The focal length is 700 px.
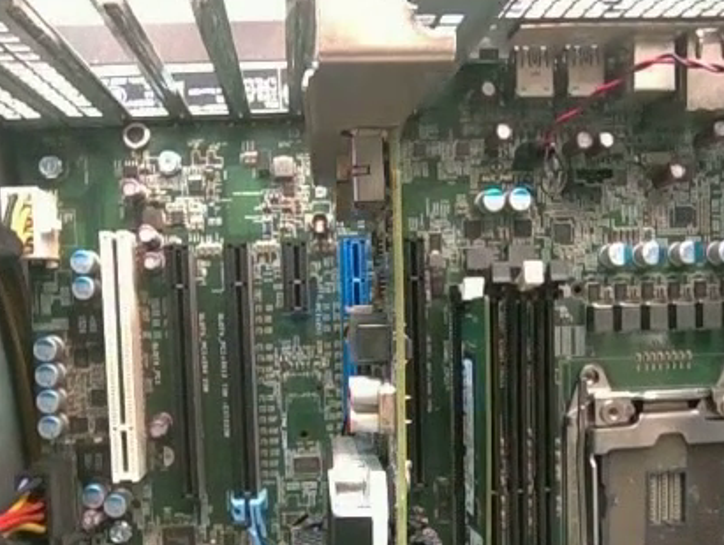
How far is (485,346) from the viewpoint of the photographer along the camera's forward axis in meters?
0.22

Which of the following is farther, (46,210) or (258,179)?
(258,179)

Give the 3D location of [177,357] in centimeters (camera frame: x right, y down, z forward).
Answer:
(-6.6, 3.0, 24.3)

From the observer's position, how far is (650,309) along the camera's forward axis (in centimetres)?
25.6

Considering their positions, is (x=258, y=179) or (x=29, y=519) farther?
(x=258, y=179)

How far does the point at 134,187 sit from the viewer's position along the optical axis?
0.771 ft

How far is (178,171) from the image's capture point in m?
0.25

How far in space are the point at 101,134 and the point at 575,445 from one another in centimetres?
20.5

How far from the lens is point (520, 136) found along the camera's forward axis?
0.26 meters

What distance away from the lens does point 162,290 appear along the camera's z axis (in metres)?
0.24

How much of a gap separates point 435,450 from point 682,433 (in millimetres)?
92

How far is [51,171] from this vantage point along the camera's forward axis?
9.53 inches

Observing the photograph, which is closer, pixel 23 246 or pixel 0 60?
pixel 0 60

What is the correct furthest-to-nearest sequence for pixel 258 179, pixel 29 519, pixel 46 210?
pixel 258 179 → pixel 46 210 → pixel 29 519

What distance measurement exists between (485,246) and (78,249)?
14.6 centimetres

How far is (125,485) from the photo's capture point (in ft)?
0.79

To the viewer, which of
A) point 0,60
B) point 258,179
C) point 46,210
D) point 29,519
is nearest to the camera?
point 0,60

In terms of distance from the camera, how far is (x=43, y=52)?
0.17m

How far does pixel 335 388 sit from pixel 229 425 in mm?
41

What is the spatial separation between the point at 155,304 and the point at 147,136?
5.9 cm

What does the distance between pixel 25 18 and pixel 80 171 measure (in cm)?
9.8

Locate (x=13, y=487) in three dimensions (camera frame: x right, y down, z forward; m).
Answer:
(-0.121, 0.074, 0.229)

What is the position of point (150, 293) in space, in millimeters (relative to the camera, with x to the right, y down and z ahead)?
(-76, 8, 245)
